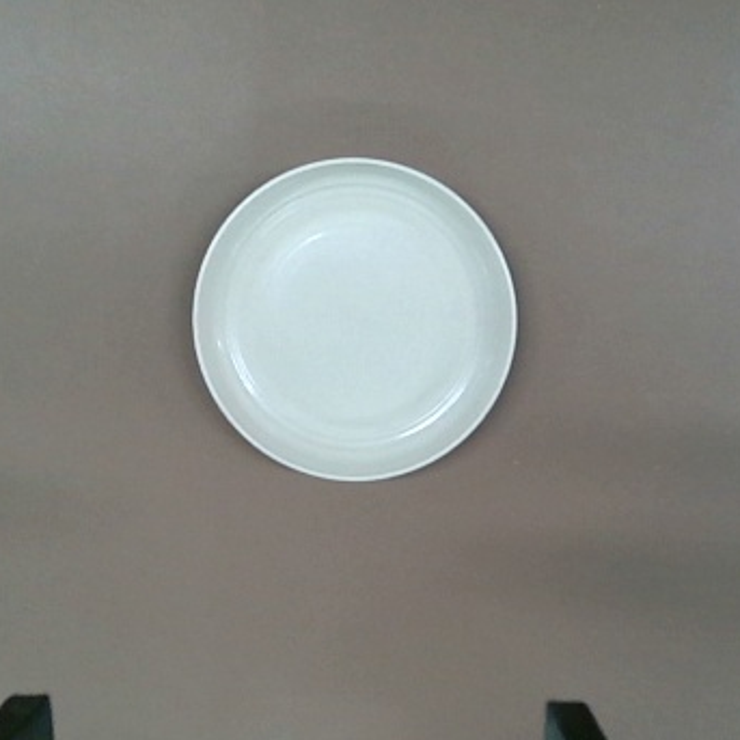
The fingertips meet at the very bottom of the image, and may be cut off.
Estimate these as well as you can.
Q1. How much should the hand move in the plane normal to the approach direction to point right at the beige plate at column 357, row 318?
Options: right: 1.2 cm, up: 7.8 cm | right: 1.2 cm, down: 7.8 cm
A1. right: 1.2 cm, up: 7.8 cm

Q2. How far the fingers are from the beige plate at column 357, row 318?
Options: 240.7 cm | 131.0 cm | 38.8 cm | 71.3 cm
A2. 38.8 cm

